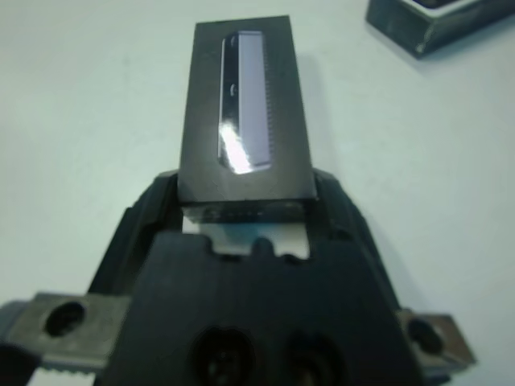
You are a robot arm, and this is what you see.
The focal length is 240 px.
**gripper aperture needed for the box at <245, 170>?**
5.5 centimeters

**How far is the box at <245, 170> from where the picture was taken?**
9.9 centimeters

